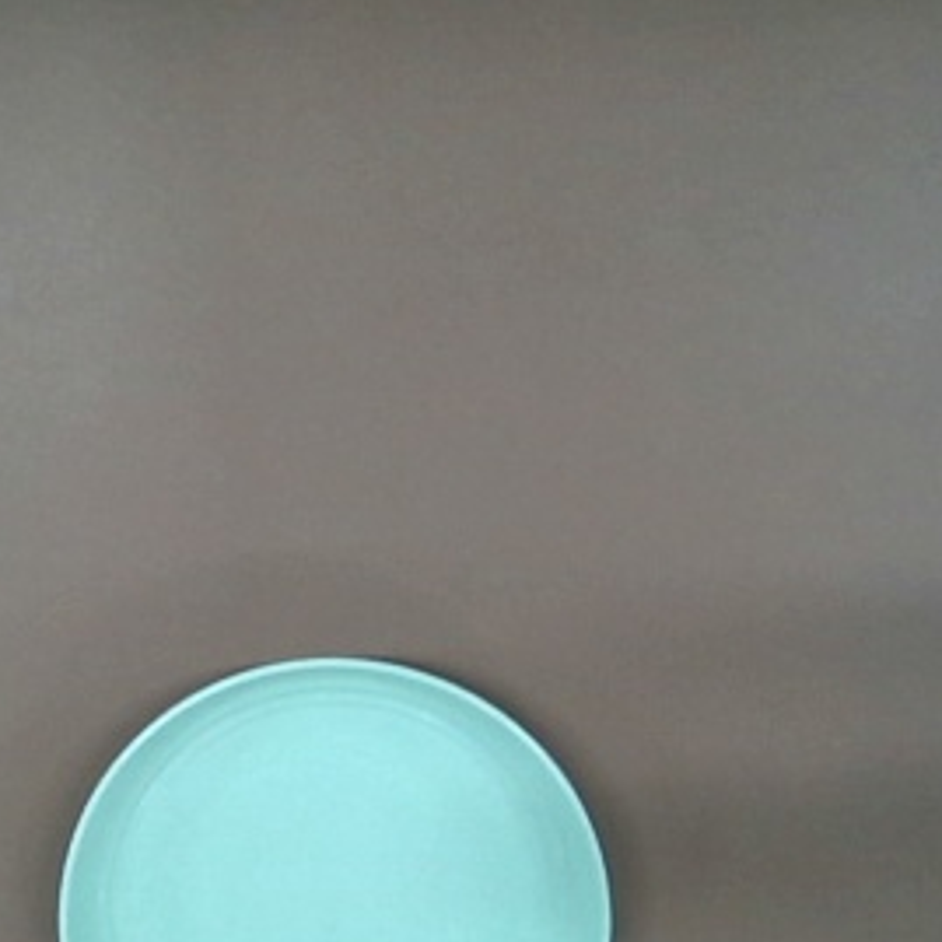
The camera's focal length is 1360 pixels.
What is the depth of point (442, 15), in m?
0.472
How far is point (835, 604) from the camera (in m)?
0.494
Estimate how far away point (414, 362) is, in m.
0.487
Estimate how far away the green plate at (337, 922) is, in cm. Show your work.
Physical size: about 19.9 cm
Edges: (57, 922), (611, 922)
Size in the image = 611 - 57 = 554 px
Depth = focal length * physical size / size in the image = 1360 * 19.9 / 554 = 48.9 cm
